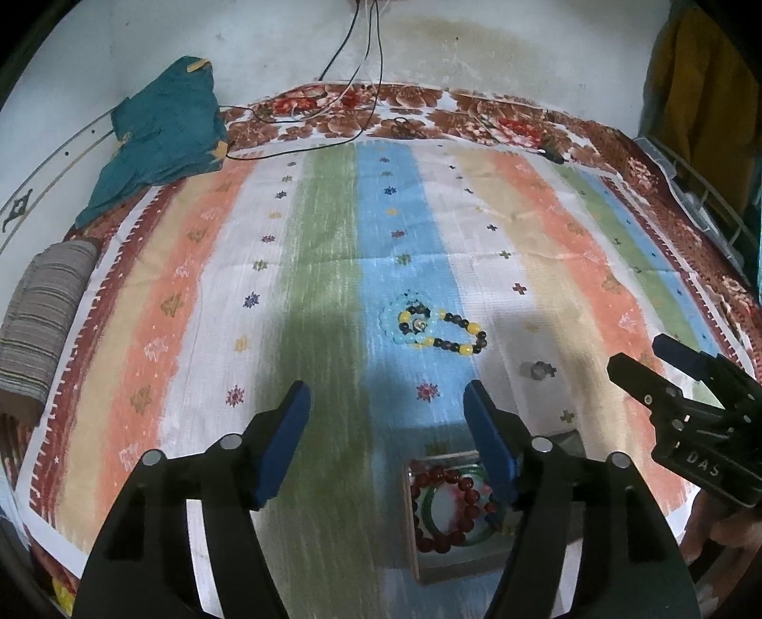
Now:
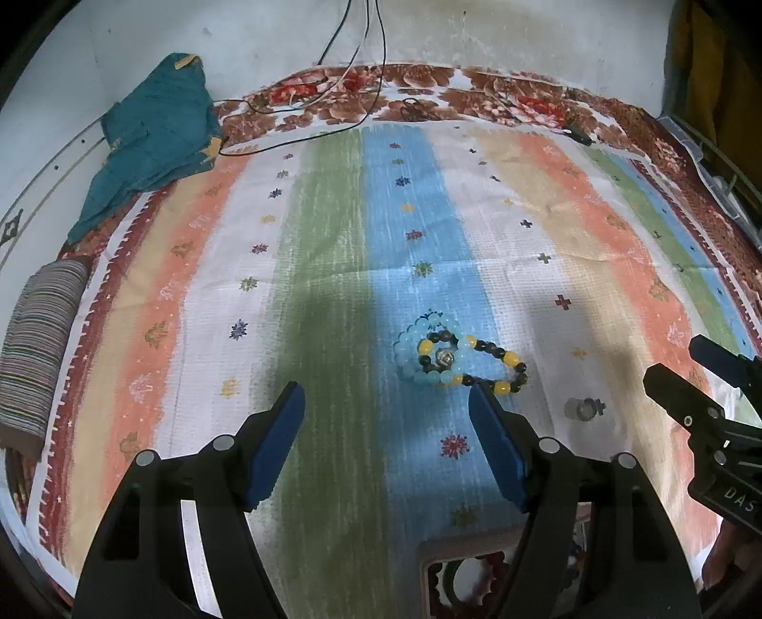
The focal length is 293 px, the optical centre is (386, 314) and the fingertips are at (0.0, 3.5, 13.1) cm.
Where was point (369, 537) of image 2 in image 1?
[358, 464]
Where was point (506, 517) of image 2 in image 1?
[472, 449]
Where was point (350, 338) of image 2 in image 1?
[344, 307]
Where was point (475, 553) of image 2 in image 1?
[447, 480]
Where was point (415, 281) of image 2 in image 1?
[397, 268]
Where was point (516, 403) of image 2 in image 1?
[477, 361]
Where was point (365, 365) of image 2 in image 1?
[355, 327]
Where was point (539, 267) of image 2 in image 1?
[500, 261]
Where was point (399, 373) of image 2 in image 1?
[383, 334]
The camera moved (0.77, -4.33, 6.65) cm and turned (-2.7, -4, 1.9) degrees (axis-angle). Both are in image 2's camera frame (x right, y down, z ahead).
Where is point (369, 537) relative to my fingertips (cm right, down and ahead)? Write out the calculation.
In image 1: (358, 464)
Lens distortion: too large to triangulate
Depth ~ 16.5 cm
Right of the camera ~ -1.2 cm
Down from the camera ~ 16.0 cm
From the fingertips = (right, down, depth) - fingertips = (-1.2, 16.0, 16.5) - (0.0, 3.5, 13.1) = (-1.2, 12.5, 3.4) cm
Would the fingertips close on that exact spot? no
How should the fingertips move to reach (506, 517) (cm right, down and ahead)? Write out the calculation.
In image 1: (472, 449)
Lens distortion: too large to triangulate
Depth ~ 16.9 cm
Right of the camera ~ 9.1 cm
Down from the camera ~ 15.4 cm
From the fingertips = (right, down, depth) - fingertips = (9.1, 15.4, 16.9) - (0.0, 3.5, 13.1) = (9.1, 11.9, 3.8) cm
Would the fingertips close on that exact spot? no
